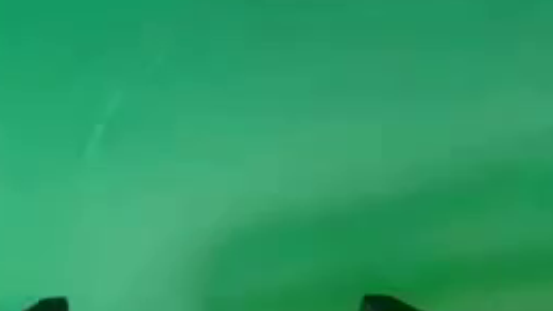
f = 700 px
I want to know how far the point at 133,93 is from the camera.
Seen from the camera, the point at 133,93 lies at a depth of 16.1 centimetres.
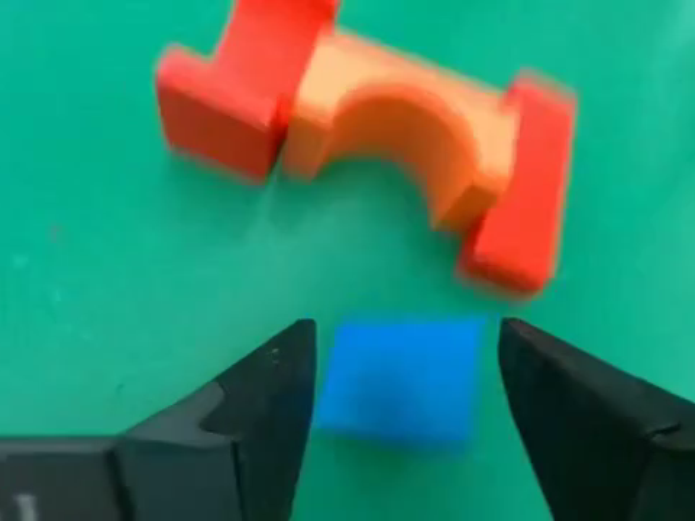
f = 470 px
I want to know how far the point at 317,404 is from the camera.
Seen from the camera, the point at 317,404 lies at a depth of 11.6 centimetres.
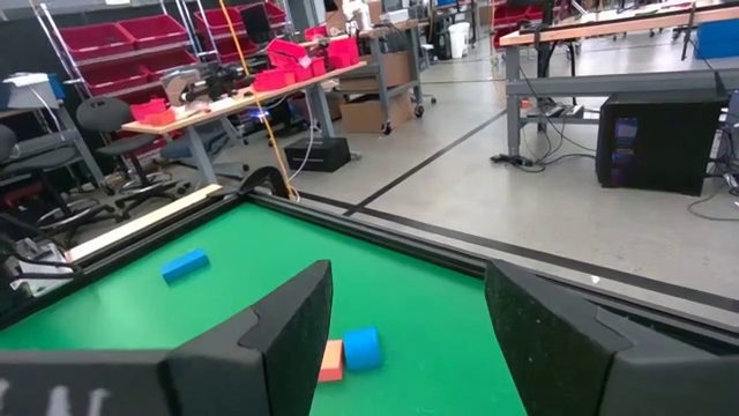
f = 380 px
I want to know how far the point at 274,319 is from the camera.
Seen from the camera, the point at 274,319 lies at a depth of 6.8 centimetres.
